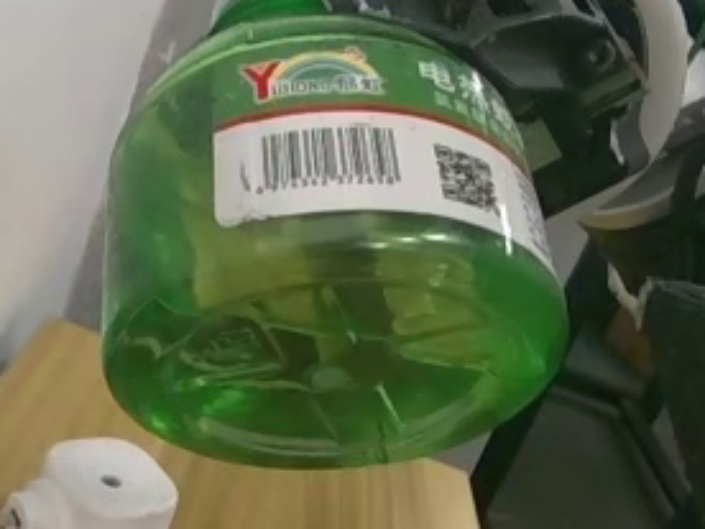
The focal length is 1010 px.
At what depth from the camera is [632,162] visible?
0.616ft

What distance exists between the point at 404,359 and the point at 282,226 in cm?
2.5

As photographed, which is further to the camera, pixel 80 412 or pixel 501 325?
pixel 80 412

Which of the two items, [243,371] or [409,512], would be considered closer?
[243,371]

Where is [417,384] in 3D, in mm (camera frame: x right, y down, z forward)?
(7, 14, 121)

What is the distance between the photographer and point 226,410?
0.121 meters

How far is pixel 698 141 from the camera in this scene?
29.8 cm

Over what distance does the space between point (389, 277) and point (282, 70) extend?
0.087 ft

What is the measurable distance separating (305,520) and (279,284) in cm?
44.2

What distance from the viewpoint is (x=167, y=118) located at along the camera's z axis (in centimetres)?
11.4

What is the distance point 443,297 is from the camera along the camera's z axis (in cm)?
10.7

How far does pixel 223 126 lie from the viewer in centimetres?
10.9

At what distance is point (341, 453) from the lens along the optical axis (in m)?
0.132

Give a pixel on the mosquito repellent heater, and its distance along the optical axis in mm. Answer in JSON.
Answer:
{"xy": [83, 512], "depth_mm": 413}

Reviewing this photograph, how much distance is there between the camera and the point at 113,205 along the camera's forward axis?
11.7cm

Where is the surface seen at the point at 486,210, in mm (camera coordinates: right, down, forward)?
(13, -5, 107)

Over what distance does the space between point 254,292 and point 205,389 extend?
0.82 inches
